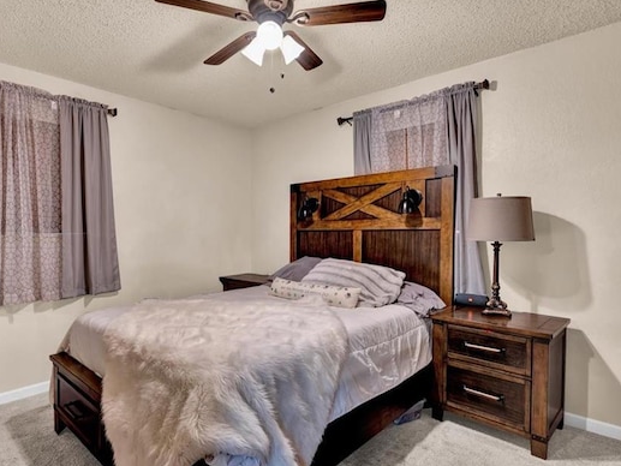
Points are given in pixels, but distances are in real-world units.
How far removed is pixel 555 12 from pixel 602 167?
1003mm

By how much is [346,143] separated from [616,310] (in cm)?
240

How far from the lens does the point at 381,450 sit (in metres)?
2.25

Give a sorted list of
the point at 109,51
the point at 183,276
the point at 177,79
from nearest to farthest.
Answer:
the point at 109,51 < the point at 177,79 < the point at 183,276

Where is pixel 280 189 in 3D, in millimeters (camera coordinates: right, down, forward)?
(-360, -511, 4315)

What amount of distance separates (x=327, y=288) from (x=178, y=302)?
1.06 metres

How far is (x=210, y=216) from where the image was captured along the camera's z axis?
4.20 m

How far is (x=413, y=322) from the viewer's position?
256cm

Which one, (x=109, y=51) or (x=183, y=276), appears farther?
(x=183, y=276)

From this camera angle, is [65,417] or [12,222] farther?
[12,222]

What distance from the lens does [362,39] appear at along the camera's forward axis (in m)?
2.52

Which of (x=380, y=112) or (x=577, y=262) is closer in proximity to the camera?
(x=577, y=262)

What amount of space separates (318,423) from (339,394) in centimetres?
26

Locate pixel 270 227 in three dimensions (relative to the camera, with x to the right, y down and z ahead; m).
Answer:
(-0.48, -0.07, 4.42)

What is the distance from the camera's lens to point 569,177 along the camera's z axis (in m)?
2.62

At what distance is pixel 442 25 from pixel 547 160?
3.86 feet

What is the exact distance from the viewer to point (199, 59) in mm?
2728

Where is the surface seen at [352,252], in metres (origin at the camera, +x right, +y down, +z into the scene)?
(0.37, 0.18, 3.43)

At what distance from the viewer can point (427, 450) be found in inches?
89.0

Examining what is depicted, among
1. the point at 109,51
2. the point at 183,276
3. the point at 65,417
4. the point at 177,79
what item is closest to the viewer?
the point at 65,417

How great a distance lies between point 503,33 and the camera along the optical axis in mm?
2513

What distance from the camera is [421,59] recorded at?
2.85 metres

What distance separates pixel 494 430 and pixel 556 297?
0.98 m
